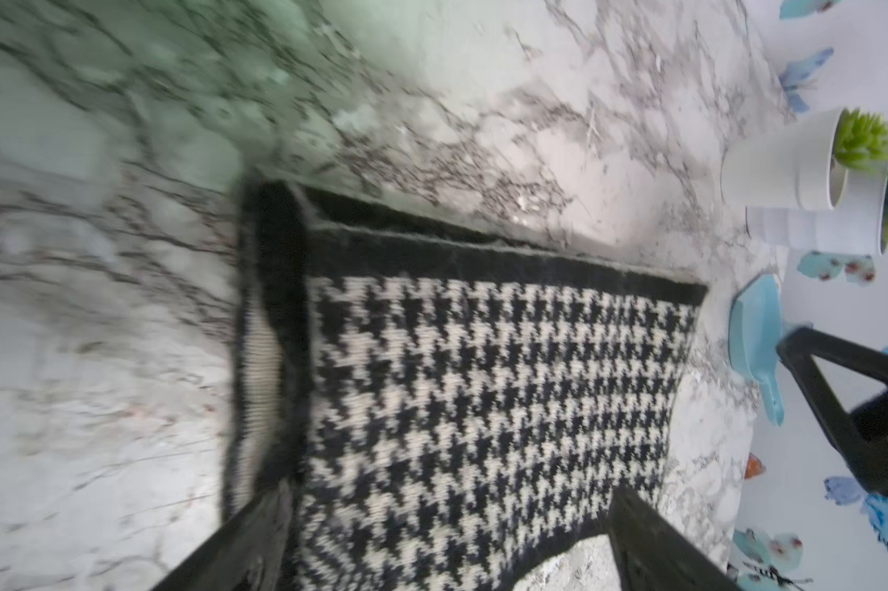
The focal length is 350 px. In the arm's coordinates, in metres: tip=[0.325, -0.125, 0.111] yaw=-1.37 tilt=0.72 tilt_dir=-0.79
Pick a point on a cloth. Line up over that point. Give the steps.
Cloth: pixel (475, 391)
Going straight down, the gripper lands at: (348, 418)
Error right in the picture ≈ 0.072 m
Error up in the picture ≈ -0.003 m
Picture right, in the arm's axes = (cos(yaw), sin(yaw)) = (cos(-1.37), sin(-1.37)) = (0.199, -0.980)
Picture up, in the arm's axes = (-sin(yaw), cos(yaw)) = (0.980, 0.199)
Move = error right * picture right + error up * picture up = 0.072 * (0.199, -0.980) + (-0.003) * (0.980, 0.199) = (0.011, -0.071) m
Goal = tip + move = (0.325, -0.125) + (0.011, -0.071) = (0.336, -0.196) m
Distance to move = sqrt(0.011^2 + (-0.071)^2) = 0.072 m
Lined up already (within 0.02 m)? 0.072 >= 0.02, so no
